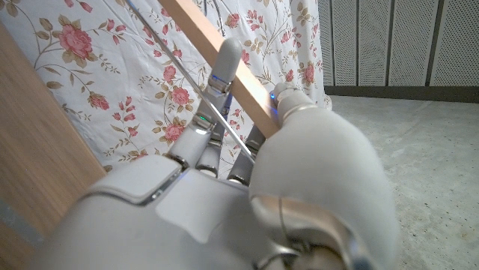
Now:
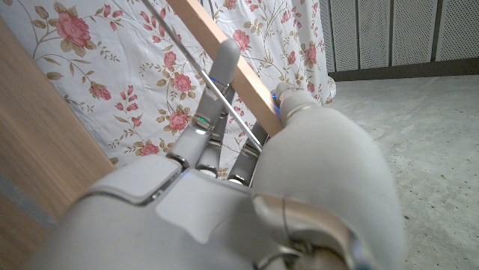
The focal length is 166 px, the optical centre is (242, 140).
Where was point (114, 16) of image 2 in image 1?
[117, 30]
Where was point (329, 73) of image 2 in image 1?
[327, 88]
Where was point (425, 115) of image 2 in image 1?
[415, 140]
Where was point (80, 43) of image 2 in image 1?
[82, 54]
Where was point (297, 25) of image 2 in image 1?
[297, 44]
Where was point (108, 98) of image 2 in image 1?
[105, 108]
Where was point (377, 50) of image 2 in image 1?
[375, 69]
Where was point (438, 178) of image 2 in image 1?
[422, 206]
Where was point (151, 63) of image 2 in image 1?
[151, 76]
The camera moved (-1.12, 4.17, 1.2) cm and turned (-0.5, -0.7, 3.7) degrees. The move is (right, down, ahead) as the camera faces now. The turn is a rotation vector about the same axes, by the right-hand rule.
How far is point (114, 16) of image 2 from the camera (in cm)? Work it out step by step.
Match in image 1: (117, 30)
Lens distortion: small, but non-square pixels can throw off triangulation
Depth ≈ 39.7 cm
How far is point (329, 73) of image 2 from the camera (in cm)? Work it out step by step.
Match in image 1: (327, 88)
Lens distortion: small, but non-square pixels can throw off triangulation
Depth ≈ 151.2 cm
